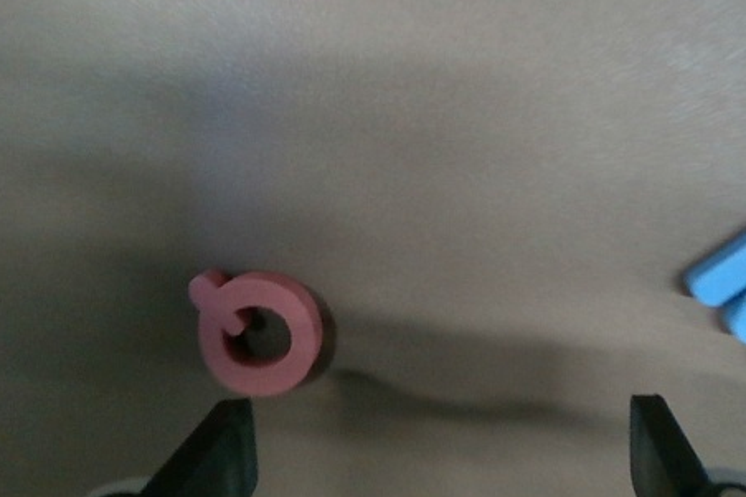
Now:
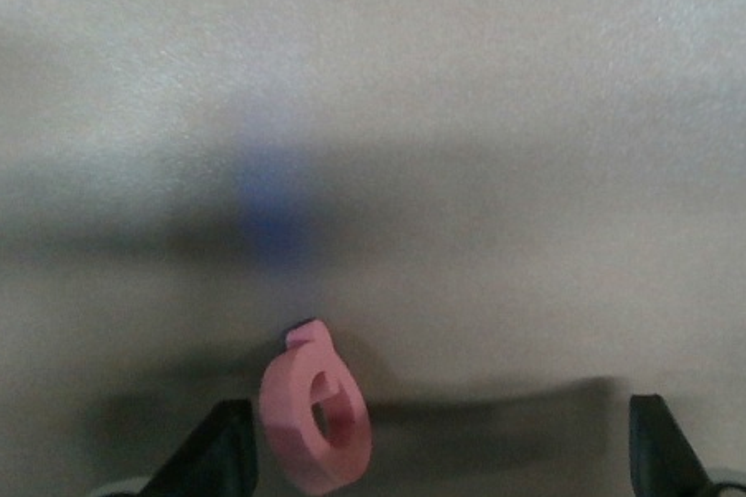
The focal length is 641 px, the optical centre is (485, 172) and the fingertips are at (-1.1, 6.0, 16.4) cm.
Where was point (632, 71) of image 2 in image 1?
[549, 108]
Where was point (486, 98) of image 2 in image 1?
[415, 89]
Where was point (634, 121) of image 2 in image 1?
[538, 151]
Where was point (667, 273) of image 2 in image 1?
[526, 291]
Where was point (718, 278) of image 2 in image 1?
[567, 308]
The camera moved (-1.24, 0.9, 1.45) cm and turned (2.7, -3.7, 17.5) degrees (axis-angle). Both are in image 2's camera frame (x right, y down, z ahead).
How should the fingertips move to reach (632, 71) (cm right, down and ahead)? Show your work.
Same point in image 1: (549, 108)
Lens distortion: small
Corrected for the turn = (549, 108) rotated by (-2.7, 3.7, -17.5) degrees = (572, 115)
Parallax in x = 572 - 632 = -60 px
Pixels from centre = 572 - 485 = 87 px
Depth = (focal length * move right - pixels from centre * move ahead) / parallax = (641 * (-1.24) - 87 * 1.45) / (-60) = (-794.84 - 126.15) / (-60) = -920.99 / (-60) = 15.3 cm
Right of the camera = (x - centre x) * depth / focal length = (632 - 485) * 15.3 / 641 = 3.5 cm
Down from the camera = (y - centre y) * depth / focal length = (71 - 172) * 15.3 / 641 = -2.4 cm
Offset = (right, down, depth) - fingertips = (3.5, -2.4, 15.3) - (-1.1, 6.0, 16.4) = (4.6, -8.4, -1.1) cm
Between the fingers? no
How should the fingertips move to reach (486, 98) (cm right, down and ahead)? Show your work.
Same point in image 1: (415, 89)
Lens distortion: small
Corrected for the turn = (415, 89) rotated by (-2.7, 3.7, -17.5) degrees = (439, 138)
Parallax in x = 439 - 486 = -47 px
Pixels from centre = 439 - 485 = -46 px
Depth = (focal length * move right - pixels from centre * move ahead) / parallax = (641 * (-1.24) - (-46) * 1.45) / (-47) = (-794.84 - (-66.7)) / (-47) = -728.14 / (-47) = 15.5 cm
Right of the camera = (x - centre x) * depth / focal length = (486 - 485) * 15.5 / 641 = 0.0 cm
Down from the camera = (y - centre y) * depth / focal length = (98 - 172) * 15.5 / 641 = -1.8 cm
Offset = (right, down, depth) - fingertips = (0.0, -1.8, 15.5) - (-1.1, 6.0, 16.4) = (1.1, -7.8, -0.9) cm
Between the fingers? no
